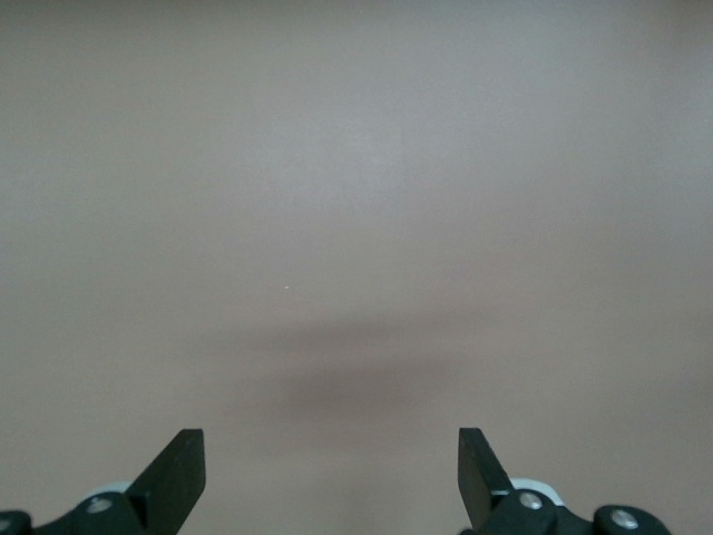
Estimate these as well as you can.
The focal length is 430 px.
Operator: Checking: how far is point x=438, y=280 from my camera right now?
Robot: 59.4 cm.
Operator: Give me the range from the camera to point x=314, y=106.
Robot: 56.6 cm.
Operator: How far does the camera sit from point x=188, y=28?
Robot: 55.3 cm.
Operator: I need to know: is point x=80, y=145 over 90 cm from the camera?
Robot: No.
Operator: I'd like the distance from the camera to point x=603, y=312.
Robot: 60.1 cm.
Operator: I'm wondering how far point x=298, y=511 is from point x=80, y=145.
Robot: 59.3 cm.
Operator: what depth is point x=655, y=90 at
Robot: 56.7 cm.
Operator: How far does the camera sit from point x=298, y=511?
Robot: 63.0 cm.
